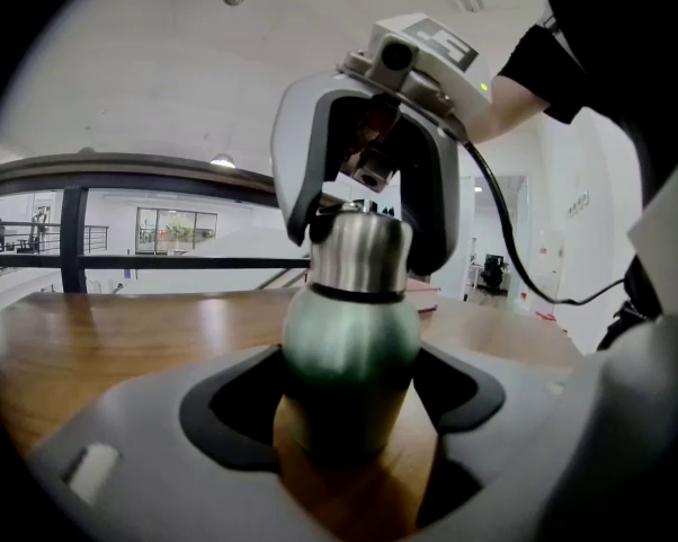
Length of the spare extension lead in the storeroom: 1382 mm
**Determine whether the travel cup near 351,338 is positioned at a distance of less than 0.19 metres from the camera.**
Yes.

**what depth is the steel lid near 360,247 at
Tell me briefly.**
Roughly 0.076 metres from the viewpoint.

**which of the point at 491,332 and the point at 446,364 does the camera see from farther away
Answer in a sentence.**
The farther one is the point at 491,332.

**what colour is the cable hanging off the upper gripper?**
black

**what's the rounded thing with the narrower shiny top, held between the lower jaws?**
It's a metal bottle or flask.

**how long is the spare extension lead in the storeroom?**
1382 mm

**what depth is the point at 312,373 at
Tell me briefly.**
0.079 metres or so.

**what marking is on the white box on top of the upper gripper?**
It has a dark grey patch with a white angular symbol on it.

